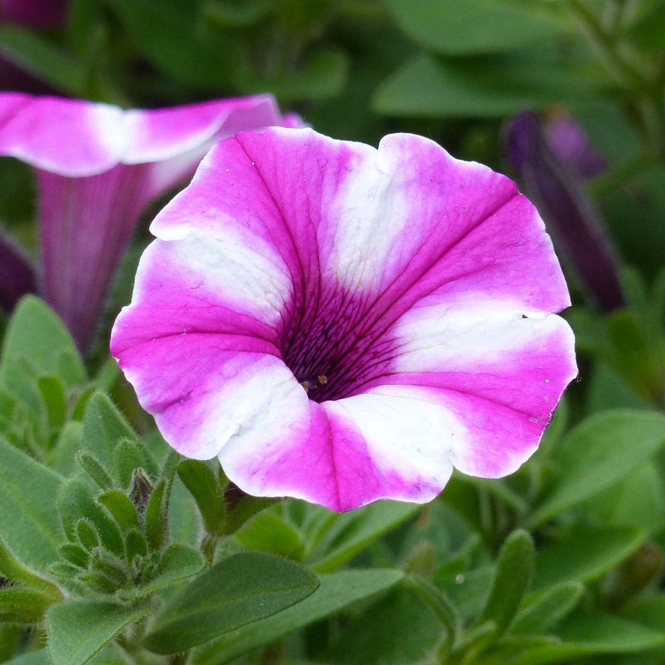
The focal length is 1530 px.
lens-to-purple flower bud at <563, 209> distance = 266 millimetres
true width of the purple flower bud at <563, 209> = 8 millimetres
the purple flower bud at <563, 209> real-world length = 38 millimetres
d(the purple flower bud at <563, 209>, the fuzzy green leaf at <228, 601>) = 120 millimetres
